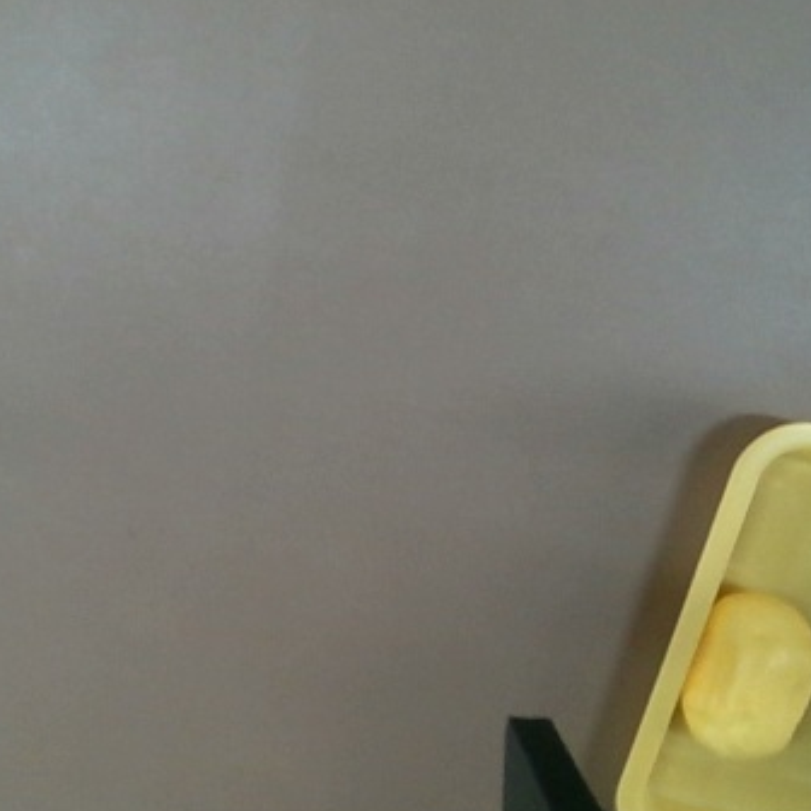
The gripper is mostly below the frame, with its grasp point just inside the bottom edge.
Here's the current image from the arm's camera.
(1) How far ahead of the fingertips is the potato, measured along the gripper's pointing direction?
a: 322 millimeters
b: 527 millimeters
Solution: a
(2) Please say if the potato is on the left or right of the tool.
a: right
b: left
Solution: a
